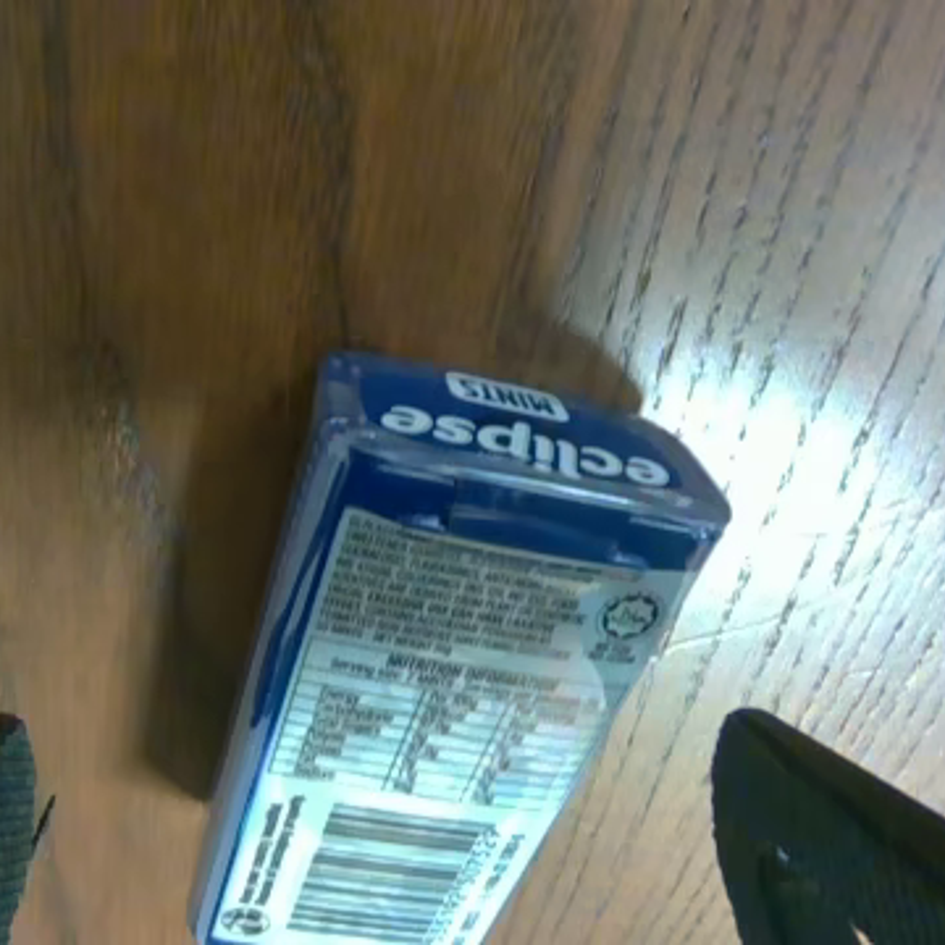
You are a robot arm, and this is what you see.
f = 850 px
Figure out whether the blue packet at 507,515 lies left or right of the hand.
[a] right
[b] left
a
